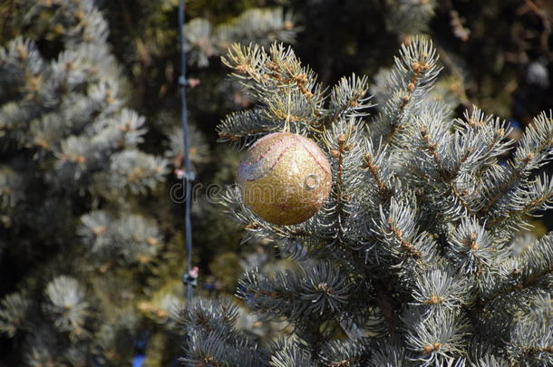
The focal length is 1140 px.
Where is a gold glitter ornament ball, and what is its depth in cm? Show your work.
Location: (285, 178)
Edges: (247, 151), (322, 205)
Apparent size = sqrt((322 - 247)^2 + (205 - 151)^2) = 92 px
Real size ≈ 7.4 cm
Distance from the camera = focal length * real size / apparent size = 1140 * 7.4 / 92 = 91.7 cm
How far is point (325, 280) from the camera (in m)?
0.97
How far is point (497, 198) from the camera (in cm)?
97.6
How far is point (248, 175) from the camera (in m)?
0.93
